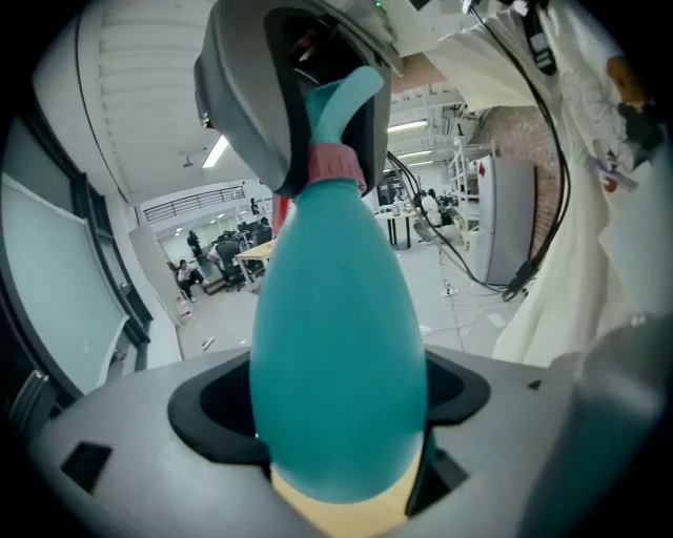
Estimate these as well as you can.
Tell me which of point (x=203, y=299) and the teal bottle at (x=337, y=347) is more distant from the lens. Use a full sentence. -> Between point (x=203, y=299) and the teal bottle at (x=337, y=347), the object deeper in the scene is point (x=203, y=299).
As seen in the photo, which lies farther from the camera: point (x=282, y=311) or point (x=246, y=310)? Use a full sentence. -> Comparing how far point (x=282, y=311) and point (x=246, y=310) are from the camera, the farther is point (x=246, y=310).
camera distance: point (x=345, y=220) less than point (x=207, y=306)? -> yes
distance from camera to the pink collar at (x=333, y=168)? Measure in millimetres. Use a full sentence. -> The z-distance from the camera to the pink collar at (x=333, y=168) is 67mm.
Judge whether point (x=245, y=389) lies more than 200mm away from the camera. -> no
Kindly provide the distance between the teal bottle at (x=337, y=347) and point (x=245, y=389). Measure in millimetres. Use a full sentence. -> The estimated distance from point (x=245, y=389) to the teal bottle at (x=337, y=347) is 60mm.
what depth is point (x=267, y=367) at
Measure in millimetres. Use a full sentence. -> The distance from the camera to point (x=267, y=367) is 58mm.
